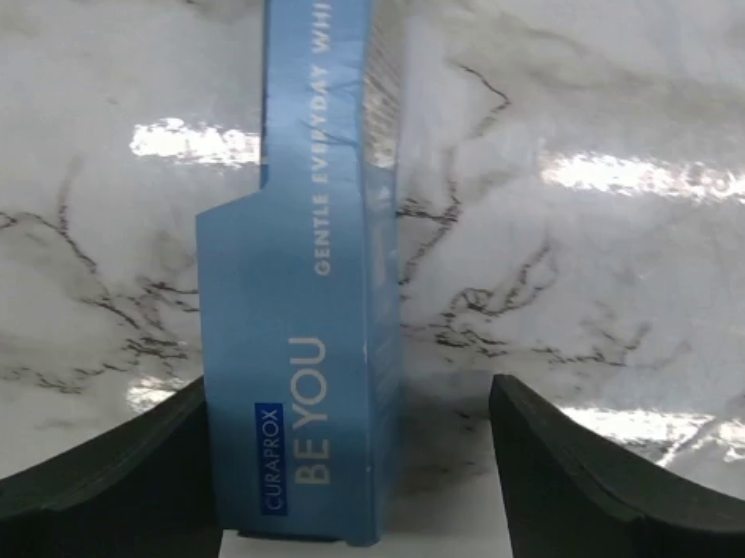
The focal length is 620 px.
the light blue carton at <298, 258> L/R ... left
